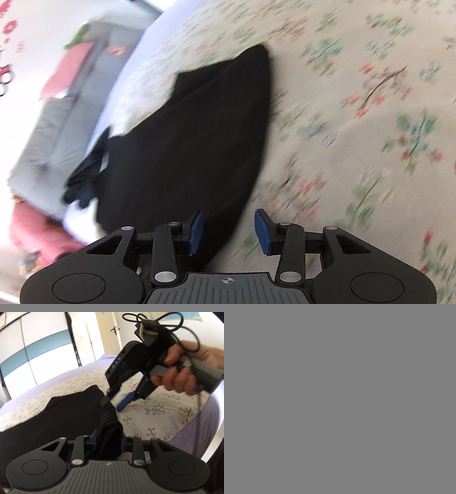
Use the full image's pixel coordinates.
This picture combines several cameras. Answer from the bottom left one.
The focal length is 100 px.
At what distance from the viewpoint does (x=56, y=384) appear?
26.07 inches

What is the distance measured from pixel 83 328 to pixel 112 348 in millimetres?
1586

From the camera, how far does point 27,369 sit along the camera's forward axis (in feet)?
4.52

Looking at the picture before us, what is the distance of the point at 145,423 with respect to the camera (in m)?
0.18

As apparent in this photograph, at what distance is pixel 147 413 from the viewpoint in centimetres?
20.2

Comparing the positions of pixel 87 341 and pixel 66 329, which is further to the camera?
pixel 87 341

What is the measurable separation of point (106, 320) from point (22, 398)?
202.9cm

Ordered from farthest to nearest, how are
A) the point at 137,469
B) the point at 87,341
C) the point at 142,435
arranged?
the point at 87,341 > the point at 142,435 > the point at 137,469

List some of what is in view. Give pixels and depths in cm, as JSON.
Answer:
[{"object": "wardrobe", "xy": [35, 354], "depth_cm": 130.0}, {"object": "lilac sheet", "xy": [196, 431], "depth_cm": 12.7}, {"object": "floral bedspread", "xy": [154, 410], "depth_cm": 20.6}, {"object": "door", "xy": [107, 333], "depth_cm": 174.9}]

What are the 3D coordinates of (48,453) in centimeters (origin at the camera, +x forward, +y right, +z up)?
(6.3, -4.6, -3.4)

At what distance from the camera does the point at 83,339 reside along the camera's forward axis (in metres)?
2.65

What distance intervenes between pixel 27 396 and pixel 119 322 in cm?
188.8

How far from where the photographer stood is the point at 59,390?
0.52 meters

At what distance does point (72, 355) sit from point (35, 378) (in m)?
0.82

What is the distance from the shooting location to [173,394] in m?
0.24

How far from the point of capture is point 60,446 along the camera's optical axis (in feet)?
0.25

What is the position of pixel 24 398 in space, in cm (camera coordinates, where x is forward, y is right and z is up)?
(68.5, -74.3, 8.9)

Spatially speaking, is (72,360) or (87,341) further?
(87,341)
